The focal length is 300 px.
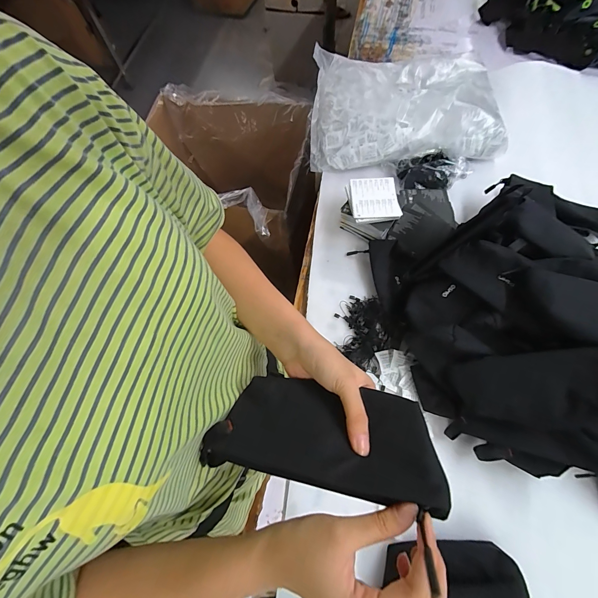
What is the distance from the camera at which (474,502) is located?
468mm

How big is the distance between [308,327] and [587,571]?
0.552m

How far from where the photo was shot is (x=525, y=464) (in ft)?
1.461

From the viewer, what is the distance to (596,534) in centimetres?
44.9

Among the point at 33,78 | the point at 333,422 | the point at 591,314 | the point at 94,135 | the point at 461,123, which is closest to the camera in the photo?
the point at 33,78

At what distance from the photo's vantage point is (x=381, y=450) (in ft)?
0.821

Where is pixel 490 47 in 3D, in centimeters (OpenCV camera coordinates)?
(60.3, -79.2, 94.7)

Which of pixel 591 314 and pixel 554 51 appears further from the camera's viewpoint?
pixel 554 51

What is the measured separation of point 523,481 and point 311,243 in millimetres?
565

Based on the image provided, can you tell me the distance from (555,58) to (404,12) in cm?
50.3

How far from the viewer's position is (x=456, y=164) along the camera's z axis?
681 millimetres

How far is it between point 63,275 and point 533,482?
2.196 feet

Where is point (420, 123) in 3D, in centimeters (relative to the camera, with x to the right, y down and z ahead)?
(27.8, -40.0, 68.7)

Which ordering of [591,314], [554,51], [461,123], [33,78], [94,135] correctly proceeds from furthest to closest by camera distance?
[554,51]
[461,123]
[591,314]
[94,135]
[33,78]

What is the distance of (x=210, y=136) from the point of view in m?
1.197

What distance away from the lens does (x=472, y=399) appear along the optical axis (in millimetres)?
454

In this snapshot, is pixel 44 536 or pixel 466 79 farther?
pixel 466 79

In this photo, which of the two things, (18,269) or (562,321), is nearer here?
(18,269)

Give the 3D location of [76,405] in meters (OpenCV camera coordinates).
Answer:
(-0.135, 0.065, 0.182)

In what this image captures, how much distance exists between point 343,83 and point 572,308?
27.58 inches

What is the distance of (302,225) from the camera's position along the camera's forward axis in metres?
1.054

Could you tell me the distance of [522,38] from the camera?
96.4 centimetres

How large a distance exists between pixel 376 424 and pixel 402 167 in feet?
2.055
